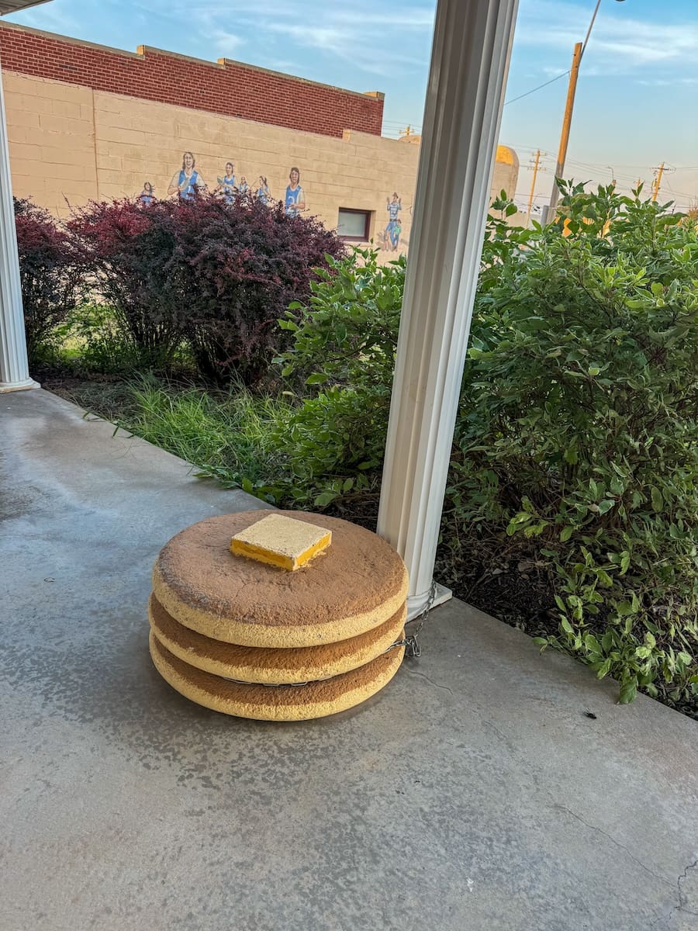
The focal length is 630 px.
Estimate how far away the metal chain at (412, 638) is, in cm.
241.6
